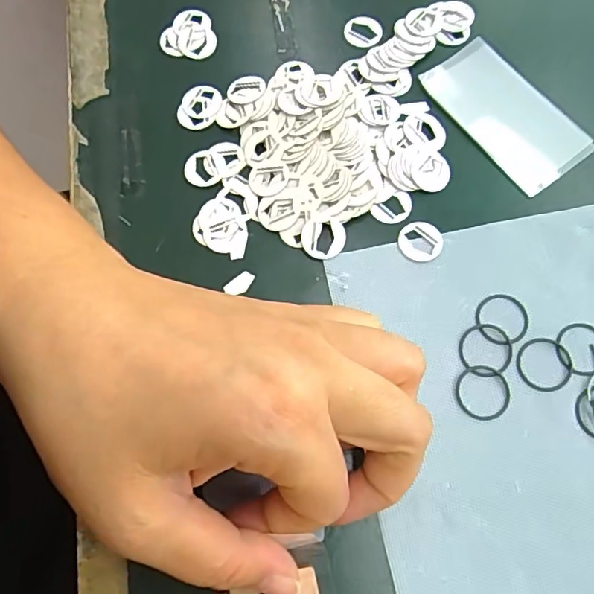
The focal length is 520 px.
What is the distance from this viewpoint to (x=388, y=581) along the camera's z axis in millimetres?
178

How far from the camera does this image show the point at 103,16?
0.846 feet

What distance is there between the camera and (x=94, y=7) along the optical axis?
0.258m

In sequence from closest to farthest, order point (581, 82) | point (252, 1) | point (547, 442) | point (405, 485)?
point (405, 485), point (547, 442), point (252, 1), point (581, 82)

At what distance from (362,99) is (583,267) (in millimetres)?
120

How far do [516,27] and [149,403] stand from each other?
14.73 inches

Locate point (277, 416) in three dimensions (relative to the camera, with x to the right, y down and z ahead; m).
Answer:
(-0.005, 0.031, 0.134)

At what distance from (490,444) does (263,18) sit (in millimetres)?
222

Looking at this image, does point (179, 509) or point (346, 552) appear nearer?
point (179, 509)

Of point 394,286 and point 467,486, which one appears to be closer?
point 467,486

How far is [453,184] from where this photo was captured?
22.5cm

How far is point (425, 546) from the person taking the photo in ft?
0.591

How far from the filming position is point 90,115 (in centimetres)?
24.0

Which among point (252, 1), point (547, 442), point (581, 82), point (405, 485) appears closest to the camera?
point (405, 485)

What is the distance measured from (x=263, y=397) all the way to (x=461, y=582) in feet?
0.347

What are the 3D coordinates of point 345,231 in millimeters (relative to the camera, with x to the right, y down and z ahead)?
(20, -27, 216)

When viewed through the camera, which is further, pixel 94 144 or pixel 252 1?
pixel 252 1

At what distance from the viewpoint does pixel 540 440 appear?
0.629 feet

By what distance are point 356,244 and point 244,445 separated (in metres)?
0.110

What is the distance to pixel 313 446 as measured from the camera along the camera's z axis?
14.1 centimetres

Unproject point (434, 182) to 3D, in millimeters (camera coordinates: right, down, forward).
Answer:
(60, -50, 225)

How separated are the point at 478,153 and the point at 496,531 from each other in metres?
0.156

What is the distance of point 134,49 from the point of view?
9.91 inches
